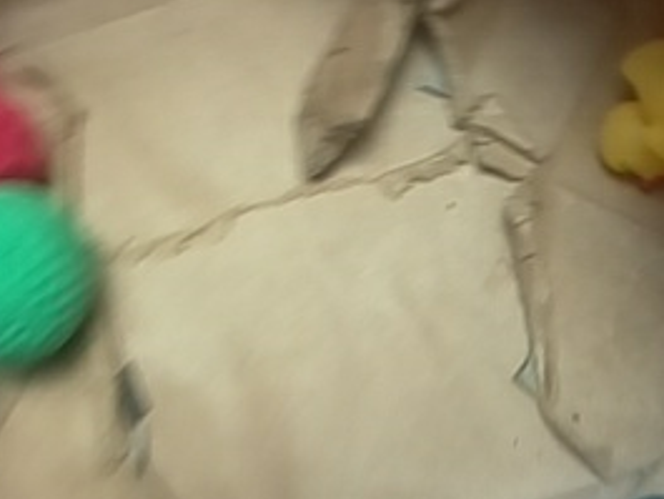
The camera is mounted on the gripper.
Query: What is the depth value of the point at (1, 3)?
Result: 22.2cm
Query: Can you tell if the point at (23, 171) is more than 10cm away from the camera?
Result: yes
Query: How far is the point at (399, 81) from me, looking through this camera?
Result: 22.5cm
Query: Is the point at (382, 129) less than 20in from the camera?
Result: yes
